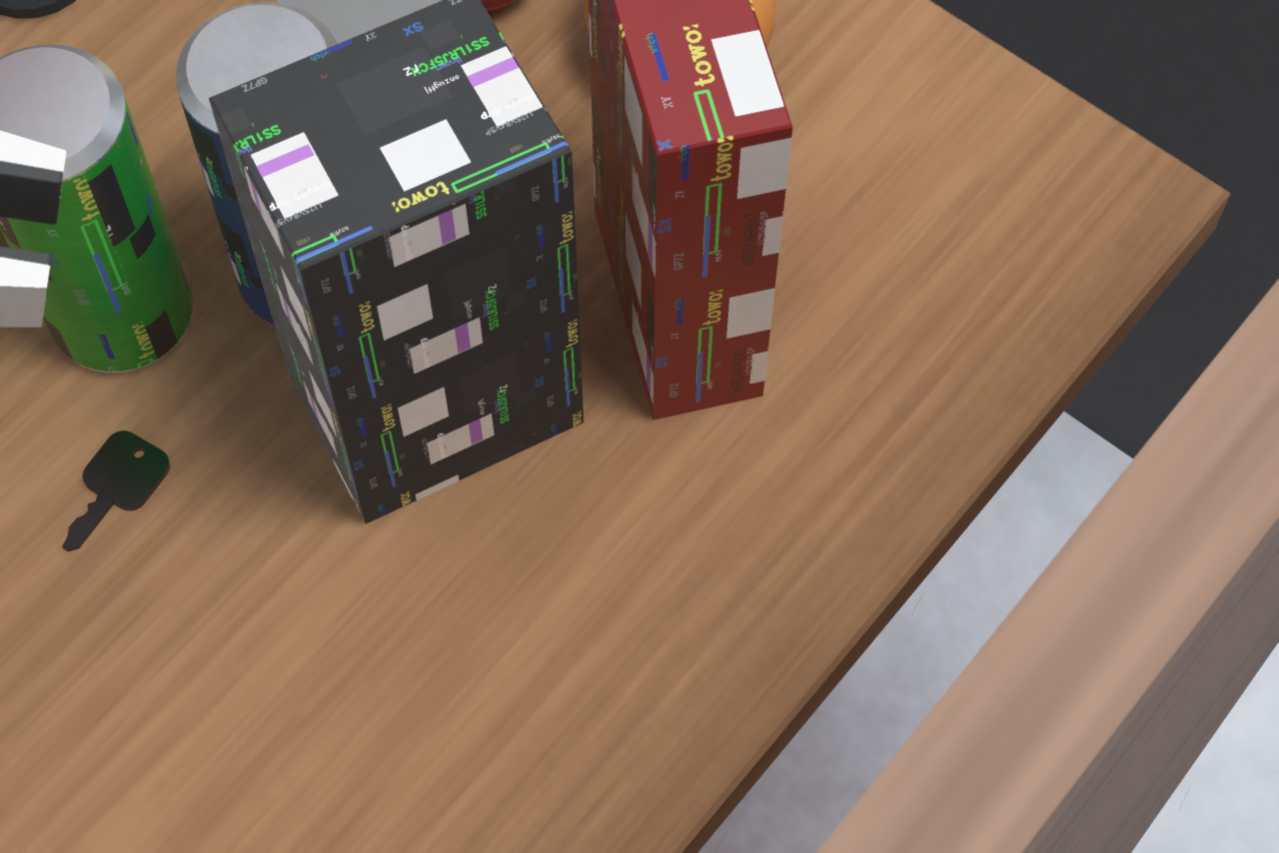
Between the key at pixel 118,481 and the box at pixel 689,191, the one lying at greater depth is the key.
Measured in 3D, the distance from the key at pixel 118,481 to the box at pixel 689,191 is 24.8 cm.
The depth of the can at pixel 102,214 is 74.1 cm.
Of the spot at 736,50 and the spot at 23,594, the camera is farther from the spot at 23,594.
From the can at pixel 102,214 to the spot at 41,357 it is 11.3 cm.
